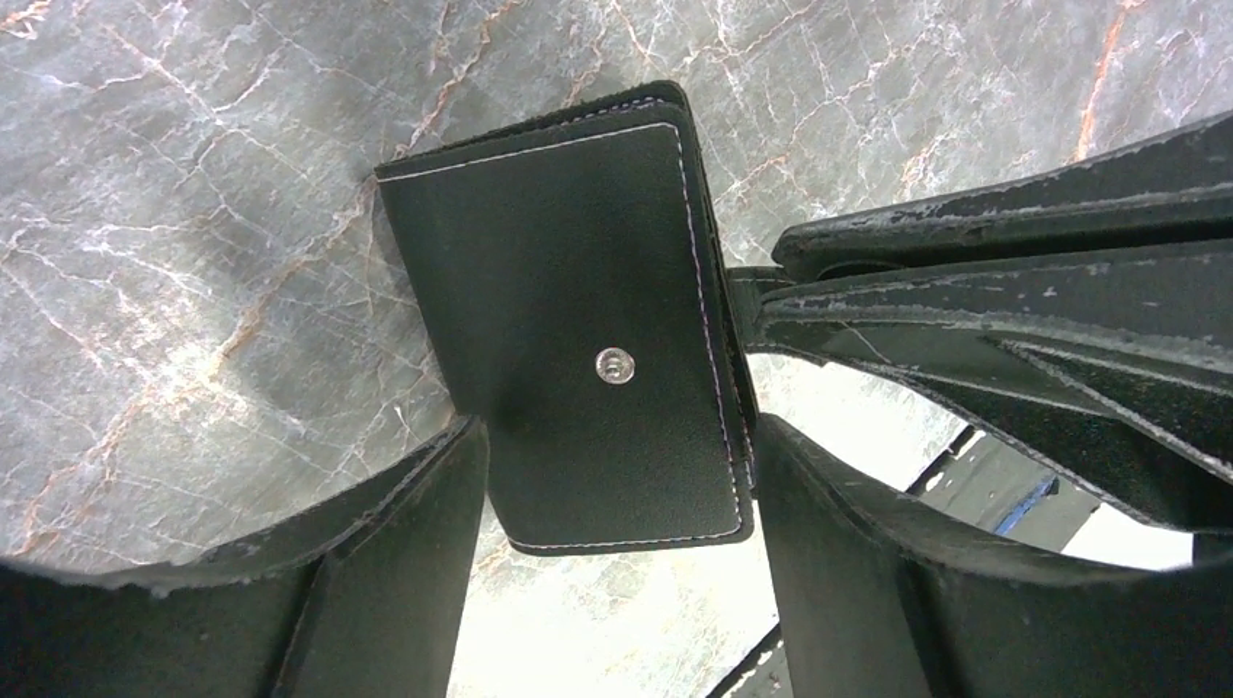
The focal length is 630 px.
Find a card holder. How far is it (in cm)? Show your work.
Location: (567, 291)
Edge pixels: (526, 122), (656, 549)
Apparent size = sqrt((656 - 526)**2 + (549 - 122)**2) = 446 px
Actual size ~ 10.3 cm
Depth = focal length * actual size / apparent size = 630 * 10.3 / 446 = 14.5 cm
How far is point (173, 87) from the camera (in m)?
0.13
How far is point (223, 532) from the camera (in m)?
0.15
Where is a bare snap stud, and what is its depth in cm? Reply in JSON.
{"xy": [615, 365], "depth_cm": 13.8}
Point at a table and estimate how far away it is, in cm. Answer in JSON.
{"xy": [175, 218], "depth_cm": 13.5}
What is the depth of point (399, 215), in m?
0.14
